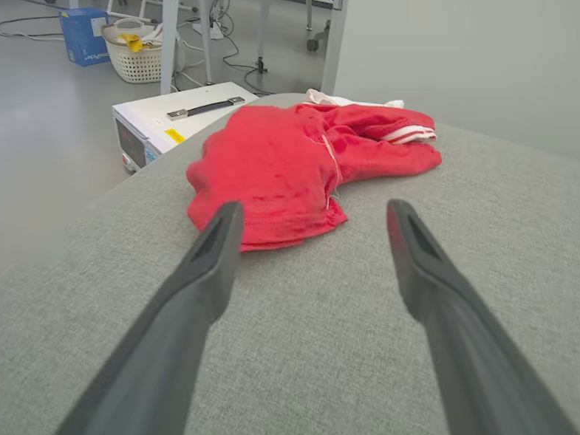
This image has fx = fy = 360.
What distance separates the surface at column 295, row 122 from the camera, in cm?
about 28 cm

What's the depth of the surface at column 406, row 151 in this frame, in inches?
about 13 in

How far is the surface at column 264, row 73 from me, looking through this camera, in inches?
about 54 in

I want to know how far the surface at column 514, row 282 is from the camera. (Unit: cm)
about 24 cm

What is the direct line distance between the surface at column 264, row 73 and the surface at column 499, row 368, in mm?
about 1453 mm

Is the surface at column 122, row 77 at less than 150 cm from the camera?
yes

